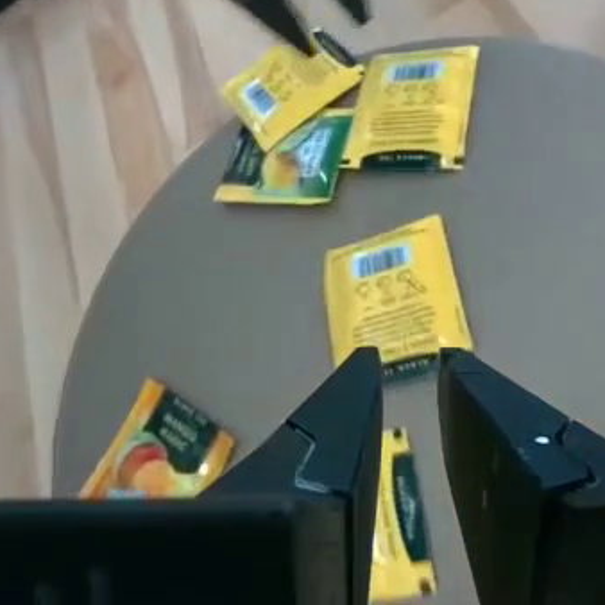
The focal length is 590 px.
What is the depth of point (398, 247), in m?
0.283
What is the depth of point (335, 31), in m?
0.360
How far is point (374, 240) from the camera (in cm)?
29.1
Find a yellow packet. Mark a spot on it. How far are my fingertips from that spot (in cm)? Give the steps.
Where the fingertips would meet: at (419, 379), depth ≈ 10.9 cm
Yellow packet: at (400, 296), depth ≈ 27.3 cm
Ahead = object depth − fingertip depth = 27.3 − 10.9 = 16.4 cm
Right of the fingertips ≈ 0.7 cm
Down from the fingertips ≈ -1.1 cm
Distance = √(ahead² + right² + down²) = √(16.4² + 0.7² + (-1.1)²) = 16.5 cm
